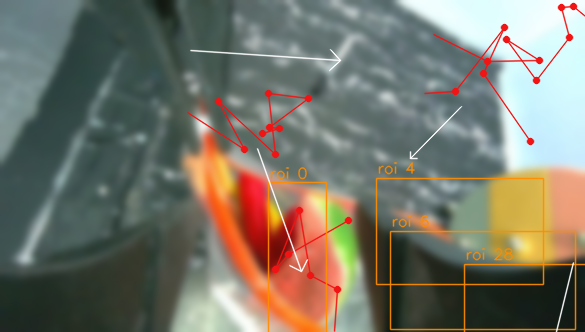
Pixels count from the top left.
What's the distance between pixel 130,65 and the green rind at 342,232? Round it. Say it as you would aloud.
Thirty-five centimetres
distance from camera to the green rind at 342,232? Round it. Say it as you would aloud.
Twenty-one centimetres
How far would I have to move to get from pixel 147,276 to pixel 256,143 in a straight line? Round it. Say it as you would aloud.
Thirty-four centimetres
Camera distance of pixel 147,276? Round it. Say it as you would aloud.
Nine centimetres
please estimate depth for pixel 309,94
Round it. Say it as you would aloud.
Forty-nine centimetres
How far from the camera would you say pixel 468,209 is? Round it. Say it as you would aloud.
Forty-nine centimetres
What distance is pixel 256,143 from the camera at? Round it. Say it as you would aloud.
Forty-three centimetres
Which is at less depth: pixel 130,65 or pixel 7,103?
Pixel 7,103
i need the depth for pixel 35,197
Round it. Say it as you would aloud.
Thirty-one centimetres
